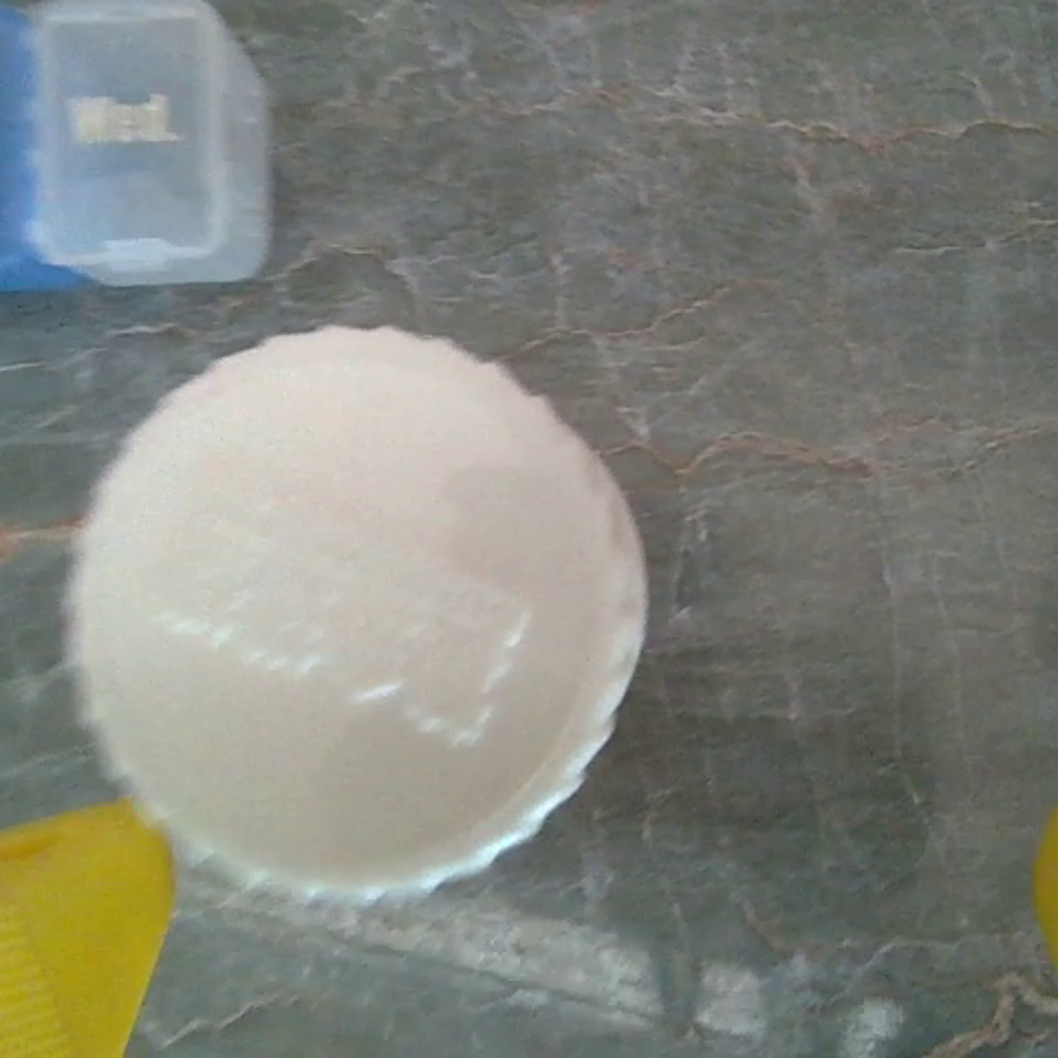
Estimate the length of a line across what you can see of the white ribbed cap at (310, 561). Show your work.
True size ≈ 4.1 cm
Edges: (170, 395), (534, 827)
Apparent size = √((534 − 170)² + (827 − 395)²) = 565 px
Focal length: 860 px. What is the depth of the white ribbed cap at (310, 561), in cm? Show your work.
Depth = focal length × true size / apparent size = 860 × 4.1 / 565 = 6.2 cm
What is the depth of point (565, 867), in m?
0.140
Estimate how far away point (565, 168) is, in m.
0.145
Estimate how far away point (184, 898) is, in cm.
14.2
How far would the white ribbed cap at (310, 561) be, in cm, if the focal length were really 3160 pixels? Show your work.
Depth = focal length × true size / apparent size = 3160 × 4.1 / 565 = 22.9 cm
